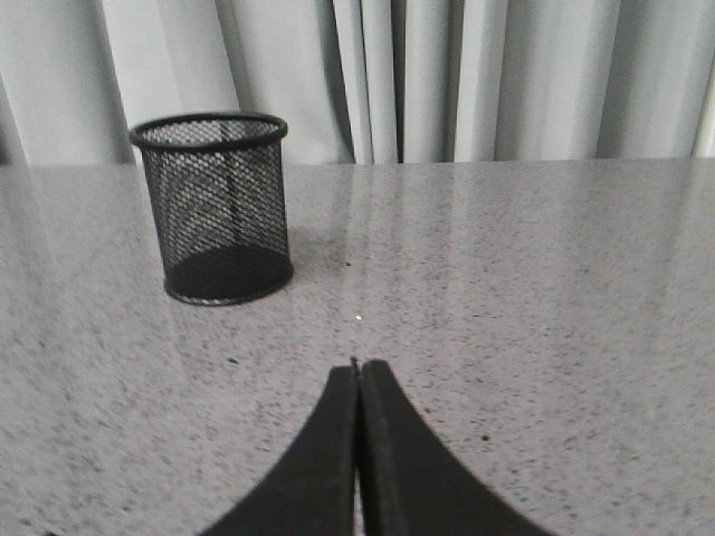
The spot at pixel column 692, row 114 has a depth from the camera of 0.573 meters.
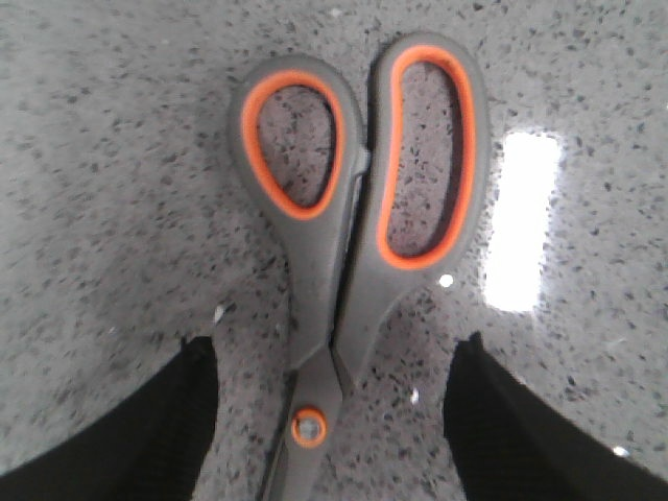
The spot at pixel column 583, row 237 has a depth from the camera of 0.155 meters.
